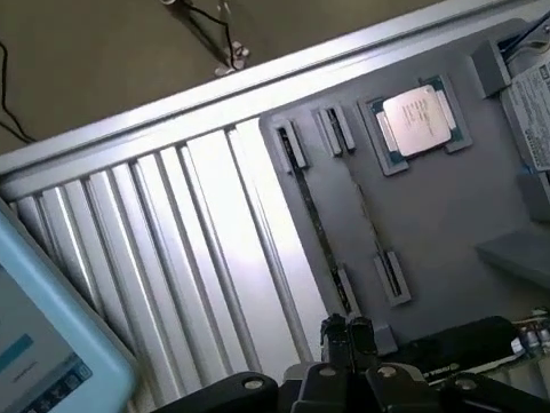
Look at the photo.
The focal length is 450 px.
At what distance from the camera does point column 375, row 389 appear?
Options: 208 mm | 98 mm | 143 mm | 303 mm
98 mm

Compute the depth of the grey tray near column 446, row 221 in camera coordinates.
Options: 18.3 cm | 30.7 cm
30.7 cm

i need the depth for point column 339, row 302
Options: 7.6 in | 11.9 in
11.9 in

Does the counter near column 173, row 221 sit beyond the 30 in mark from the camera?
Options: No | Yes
No

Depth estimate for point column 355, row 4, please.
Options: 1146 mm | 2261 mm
1146 mm

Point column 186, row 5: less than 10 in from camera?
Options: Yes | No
No

